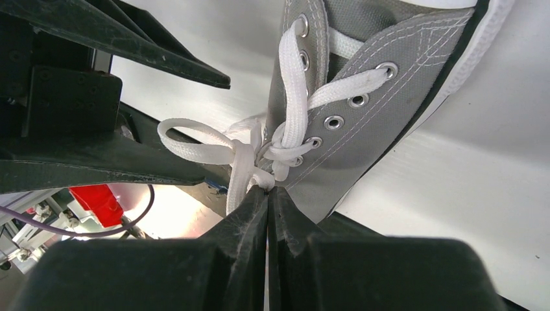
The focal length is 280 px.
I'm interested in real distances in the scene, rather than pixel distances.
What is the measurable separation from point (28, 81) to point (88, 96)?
2.9 centimetres

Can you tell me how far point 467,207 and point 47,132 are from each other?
0.246m

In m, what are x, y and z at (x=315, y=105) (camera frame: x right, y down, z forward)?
(0.019, -0.022, 0.127)

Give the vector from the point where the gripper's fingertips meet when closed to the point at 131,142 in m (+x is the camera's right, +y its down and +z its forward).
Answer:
(-0.085, -0.025, 0.022)

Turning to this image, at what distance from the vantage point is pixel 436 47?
106 mm

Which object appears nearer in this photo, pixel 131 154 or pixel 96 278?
pixel 96 278

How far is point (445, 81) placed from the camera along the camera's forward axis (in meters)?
0.119

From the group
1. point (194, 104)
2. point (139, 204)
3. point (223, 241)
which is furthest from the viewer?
point (139, 204)

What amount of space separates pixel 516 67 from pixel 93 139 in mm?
213

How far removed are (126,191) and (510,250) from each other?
0.829 meters

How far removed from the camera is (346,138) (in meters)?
0.141

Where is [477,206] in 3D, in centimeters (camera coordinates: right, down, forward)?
(12.3, 3.1, 16.7)

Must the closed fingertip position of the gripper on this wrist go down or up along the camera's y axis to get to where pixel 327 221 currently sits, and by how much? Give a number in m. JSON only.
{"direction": "down", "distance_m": 0.046}

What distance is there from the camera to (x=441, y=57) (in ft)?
0.359

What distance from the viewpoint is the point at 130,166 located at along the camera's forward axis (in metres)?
0.139

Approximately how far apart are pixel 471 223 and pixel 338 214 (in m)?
0.103

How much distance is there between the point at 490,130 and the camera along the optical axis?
0.140 meters

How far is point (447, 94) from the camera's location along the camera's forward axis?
127 mm

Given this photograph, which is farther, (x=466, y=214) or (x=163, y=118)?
(x=163, y=118)

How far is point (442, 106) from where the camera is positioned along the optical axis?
0.485 ft

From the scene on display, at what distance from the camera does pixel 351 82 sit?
0.115m

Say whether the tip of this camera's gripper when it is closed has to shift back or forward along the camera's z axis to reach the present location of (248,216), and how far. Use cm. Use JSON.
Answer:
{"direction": "back", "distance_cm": 5.2}

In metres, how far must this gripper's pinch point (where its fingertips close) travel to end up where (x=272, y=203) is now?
0.034

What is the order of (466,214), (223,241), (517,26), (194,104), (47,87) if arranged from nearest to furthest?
1. (223,241)
2. (517,26)
3. (47,87)
4. (466,214)
5. (194,104)

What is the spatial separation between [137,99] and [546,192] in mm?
421

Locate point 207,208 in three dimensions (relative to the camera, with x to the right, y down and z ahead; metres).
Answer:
(-0.104, 0.086, 0.443)
